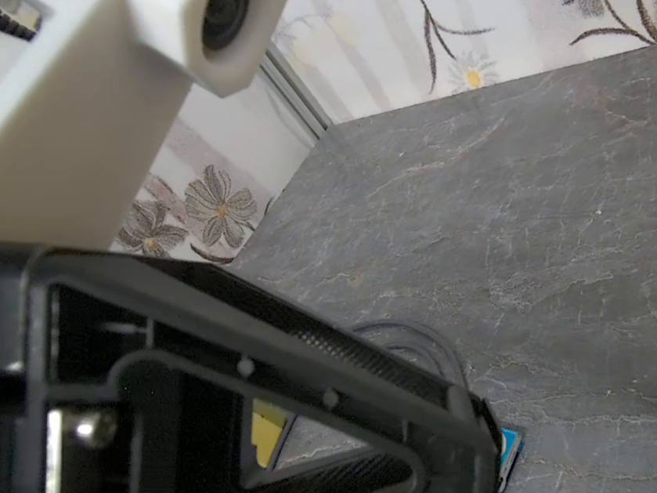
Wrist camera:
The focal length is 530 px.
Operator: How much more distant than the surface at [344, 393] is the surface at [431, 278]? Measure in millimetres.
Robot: ~361 mm
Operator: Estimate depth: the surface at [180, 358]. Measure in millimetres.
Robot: ~88 mm
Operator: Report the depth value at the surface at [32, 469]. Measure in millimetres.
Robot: ~82 mm
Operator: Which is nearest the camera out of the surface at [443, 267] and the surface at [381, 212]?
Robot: the surface at [443, 267]
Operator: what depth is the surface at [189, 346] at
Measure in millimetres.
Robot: ~91 mm
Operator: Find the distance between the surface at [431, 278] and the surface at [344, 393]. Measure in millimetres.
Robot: ~372 mm
